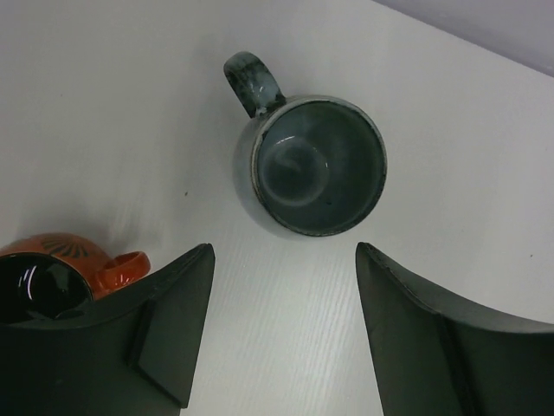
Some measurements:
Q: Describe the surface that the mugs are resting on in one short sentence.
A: The mugs are on a plain, pale, flat surface.
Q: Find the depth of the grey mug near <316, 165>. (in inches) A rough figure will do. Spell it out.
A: ten inches
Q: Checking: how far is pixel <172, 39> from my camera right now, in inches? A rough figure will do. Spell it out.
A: ten inches
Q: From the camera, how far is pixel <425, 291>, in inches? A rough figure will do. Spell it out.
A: four inches
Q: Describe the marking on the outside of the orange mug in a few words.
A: dark, fan-like pattern
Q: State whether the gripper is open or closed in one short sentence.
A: The gripper is open.
